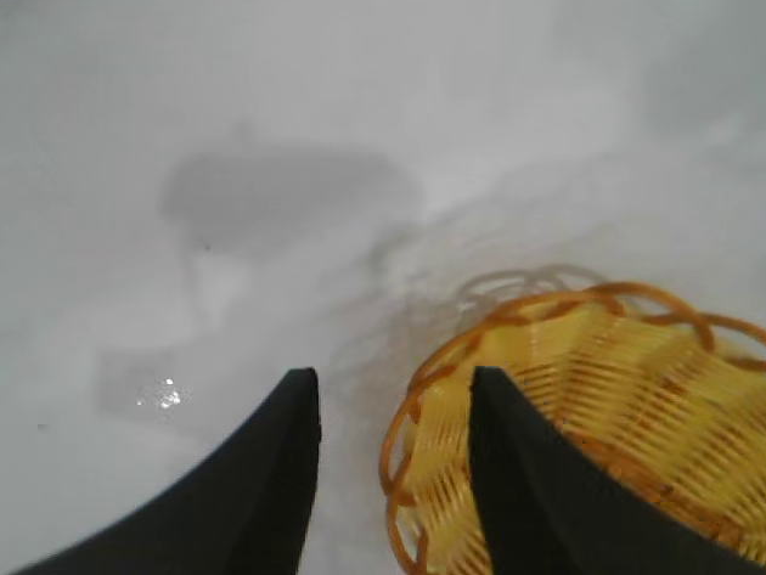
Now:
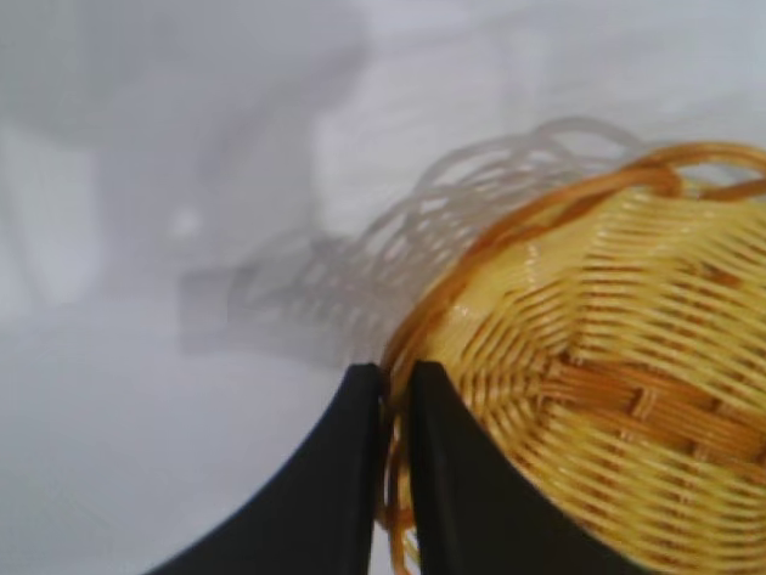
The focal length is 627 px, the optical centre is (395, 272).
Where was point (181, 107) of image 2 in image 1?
[325, 281]
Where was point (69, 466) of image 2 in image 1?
hidden
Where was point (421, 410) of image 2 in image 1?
on the gripper
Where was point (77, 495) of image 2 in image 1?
hidden
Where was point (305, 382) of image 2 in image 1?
hidden
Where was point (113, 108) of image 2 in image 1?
[284, 289]
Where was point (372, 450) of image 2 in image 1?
on the gripper
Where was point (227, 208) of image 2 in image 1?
[361, 341]
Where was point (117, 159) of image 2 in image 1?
[289, 320]
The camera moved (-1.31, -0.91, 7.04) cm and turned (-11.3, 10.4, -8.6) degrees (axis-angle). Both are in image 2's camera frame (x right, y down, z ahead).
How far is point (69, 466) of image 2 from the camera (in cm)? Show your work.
Match in image 1: hidden, so can't triangulate
Depth by eye ≈ 17.2 cm
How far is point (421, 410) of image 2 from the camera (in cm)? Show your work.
Match in image 1: it moves with the camera, so can't triangulate
Depth by eye ≈ 10.1 cm
